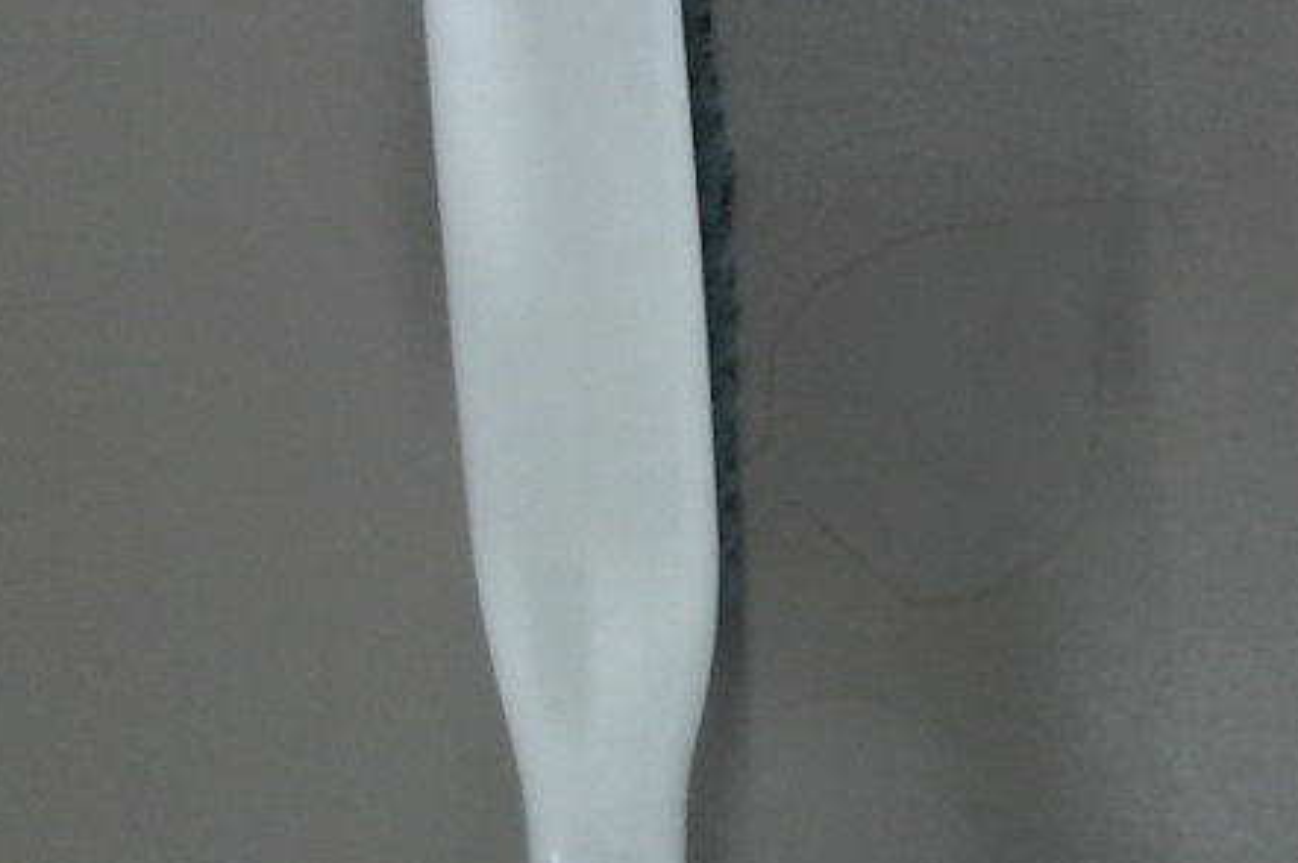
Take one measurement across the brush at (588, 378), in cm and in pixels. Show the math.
Actual size: about 5.1 cm
Opposite edges: (456, 389), (731, 367)
Size in the image = sqrt((731 - 456)^2 + (389 - 367)^2) = 276 px
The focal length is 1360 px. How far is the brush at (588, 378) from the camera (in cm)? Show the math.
Distance from the camera = focal length * actual size / size in the image = 1360 * 5.1 / 276 = 25.1 cm
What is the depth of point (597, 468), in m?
0.24
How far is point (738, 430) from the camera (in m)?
0.26
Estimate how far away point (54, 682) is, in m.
0.27
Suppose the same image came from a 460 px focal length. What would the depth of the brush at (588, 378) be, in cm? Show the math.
Distance from the camera = focal length * actual size / size in the image = 460 * 5.1 / 276 = 8.5 cm
